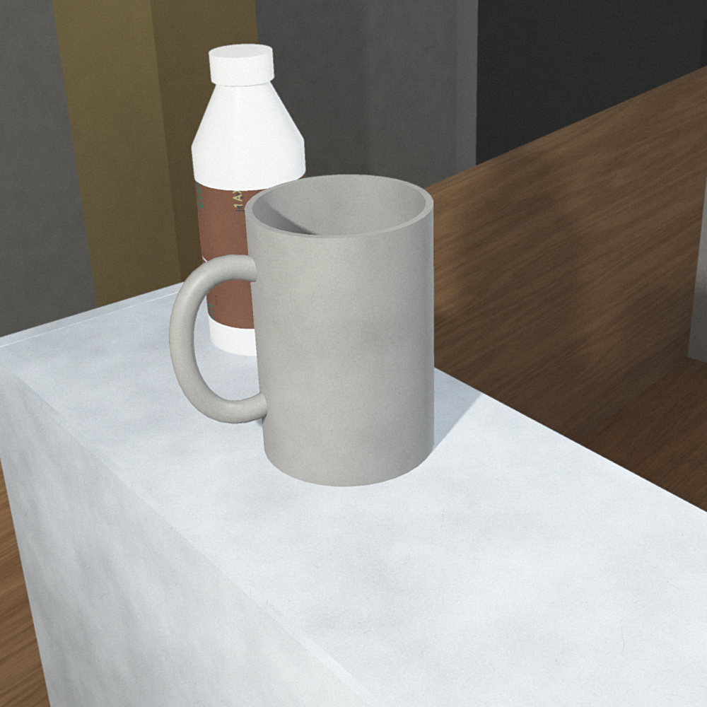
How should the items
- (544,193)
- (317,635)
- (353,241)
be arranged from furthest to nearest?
1. (544,193)
2. (353,241)
3. (317,635)

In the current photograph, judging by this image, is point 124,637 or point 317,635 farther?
point 124,637

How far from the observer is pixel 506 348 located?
1.389 meters

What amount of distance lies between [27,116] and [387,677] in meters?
3.197

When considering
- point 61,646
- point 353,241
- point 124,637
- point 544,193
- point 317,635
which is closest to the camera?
point 317,635

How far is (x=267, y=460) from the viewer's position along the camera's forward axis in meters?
0.500

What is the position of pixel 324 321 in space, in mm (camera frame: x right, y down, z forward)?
(-11, -12, 446)

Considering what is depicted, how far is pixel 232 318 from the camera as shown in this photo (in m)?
0.584

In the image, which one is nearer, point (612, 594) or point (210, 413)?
point (612, 594)

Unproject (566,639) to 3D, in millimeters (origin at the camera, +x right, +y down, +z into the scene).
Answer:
(72, 97, 392)

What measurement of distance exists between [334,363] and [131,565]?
0.142 metres

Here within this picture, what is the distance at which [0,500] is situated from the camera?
0.872m

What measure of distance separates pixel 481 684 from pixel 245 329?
0.261 meters

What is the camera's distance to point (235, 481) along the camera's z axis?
19.15 inches

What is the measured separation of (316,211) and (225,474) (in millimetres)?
120

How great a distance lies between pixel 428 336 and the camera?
47.5 centimetres

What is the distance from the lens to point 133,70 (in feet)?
5.737

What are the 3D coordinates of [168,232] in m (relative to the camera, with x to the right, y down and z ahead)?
(-0.294, -0.193, 1.838)

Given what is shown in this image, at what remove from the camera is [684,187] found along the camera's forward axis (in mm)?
1647

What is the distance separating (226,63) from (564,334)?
3.335 feet

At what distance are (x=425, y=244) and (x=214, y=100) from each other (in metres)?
0.156

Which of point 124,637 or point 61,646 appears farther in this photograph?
point 61,646

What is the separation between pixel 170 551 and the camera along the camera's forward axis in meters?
0.469
